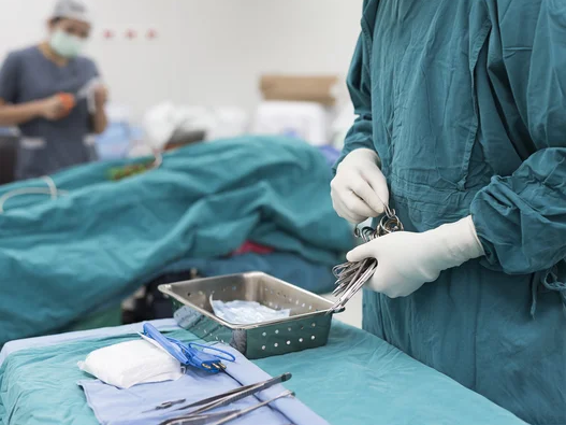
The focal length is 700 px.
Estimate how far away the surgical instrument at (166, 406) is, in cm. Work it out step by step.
Endpoints: (142, 411), (186, 400)
Real size: about 6.1 cm
Size in pixels = sqrt((186 - 142)^2 + (411 - 400)^2) = 45 px
Depth = focal length * real size / size in pixels = 700 * 6.1 / 45 = 94.9 cm
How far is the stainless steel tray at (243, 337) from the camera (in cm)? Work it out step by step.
Endpoints: (177, 323), (332, 304)
Real size: about 28.6 cm
Size in pixels = sqrt((332 - 177)^2 + (323 - 304)^2) = 156 px
Depth = focal length * real size / size in pixels = 700 * 28.6 / 156 = 128.3 cm
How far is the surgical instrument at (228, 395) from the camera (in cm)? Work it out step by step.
Endpoints: (181, 410), (291, 374)
Real size: about 16.0 cm
Size in pixels = sqrt((291 - 181)^2 + (410 - 374)^2) = 116 px
Depth = focal length * real size / size in pixels = 700 * 16.0 / 116 = 96.6 cm
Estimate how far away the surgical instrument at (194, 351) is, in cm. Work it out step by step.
Endpoints: (142, 329), (234, 361)
Real size: about 15.1 cm
Size in pixels = sqrt((234 - 142)^2 + (361 - 329)^2) = 97 px
Depth = focal length * real size / size in pixels = 700 * 15.1 / 97 = 109.0 cm
